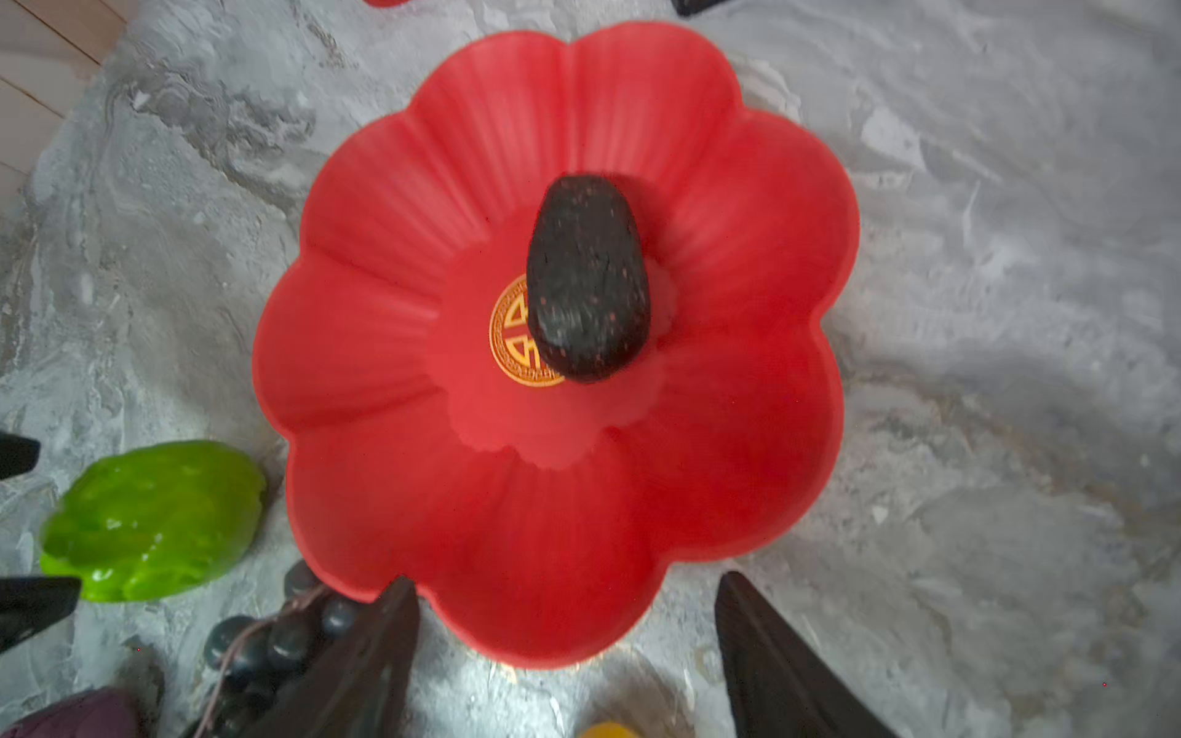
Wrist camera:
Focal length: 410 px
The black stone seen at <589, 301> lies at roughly 15 cm from the camera.
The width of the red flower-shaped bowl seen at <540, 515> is 24 cm.
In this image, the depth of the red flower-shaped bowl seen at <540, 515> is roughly 18 cm.
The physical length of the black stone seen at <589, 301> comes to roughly 8 cm.
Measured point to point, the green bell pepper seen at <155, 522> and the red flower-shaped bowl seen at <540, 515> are 17 cm apart.
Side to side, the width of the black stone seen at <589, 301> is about 5 cm.
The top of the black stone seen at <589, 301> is 6 cm above the tabletop.
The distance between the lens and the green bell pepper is 18 cm.
